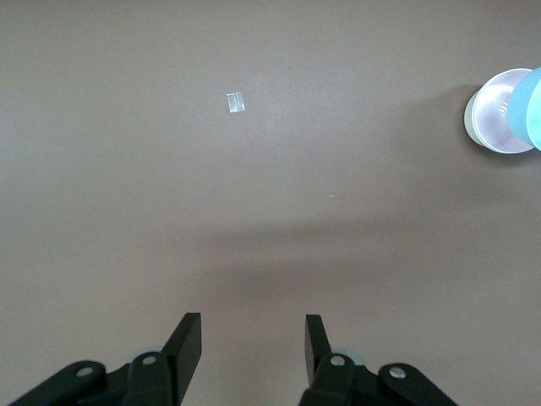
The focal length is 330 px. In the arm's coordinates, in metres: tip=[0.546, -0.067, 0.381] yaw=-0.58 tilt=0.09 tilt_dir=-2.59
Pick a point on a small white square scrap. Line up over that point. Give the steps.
Small white square scrap: pixel (235, 101)
Spot straight below the gripper: (276, 203)
Offset right in the image ≈ -0.062 m
Offset up in the image ≈ 0.166 m
Image right, in the arm's axes = (cos(yaw), sin(yaw)) = (cos(-0.58), sin(-0.58)) = (0.836, -0.548)
Image up, in the arm's axes = (-sin(yaw), cos(yaw)) = (0.548, 0.836)
Move = offset right × image right + offset up × image up = -0.062 × (0.836, -0.548) + 0.166 × (0.548, 0.836) = (0.039, 0.173) m
Target = tip + move = (0.546, -0.067) + (0.039, 0.173) = (0.585, 0.106) m
Length of the move = √(0.039² + 0.173²) = 0.177 m
Lined up before the move (within 0.02 m)? 0.177 ≥ 0.02, so no
